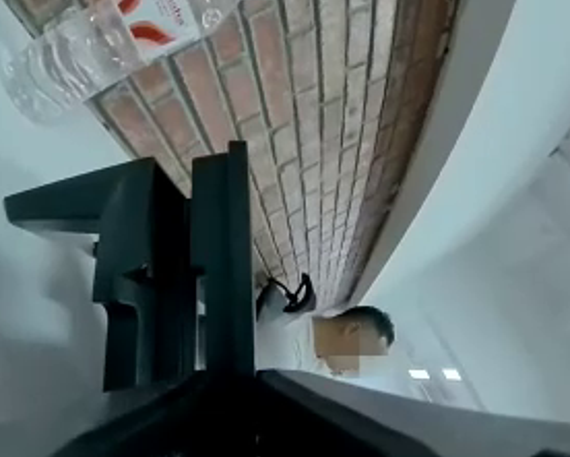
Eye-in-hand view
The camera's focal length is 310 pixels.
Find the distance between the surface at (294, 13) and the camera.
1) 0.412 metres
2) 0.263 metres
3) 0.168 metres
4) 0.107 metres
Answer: 1) 0.412 metres
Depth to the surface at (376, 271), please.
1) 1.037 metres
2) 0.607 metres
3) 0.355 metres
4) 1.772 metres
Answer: 4) 1.772 metres
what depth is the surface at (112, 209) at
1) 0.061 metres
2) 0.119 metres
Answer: 2) 0.119 metres
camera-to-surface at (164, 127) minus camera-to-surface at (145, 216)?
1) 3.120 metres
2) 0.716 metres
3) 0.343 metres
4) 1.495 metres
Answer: 3) 0.343 metres
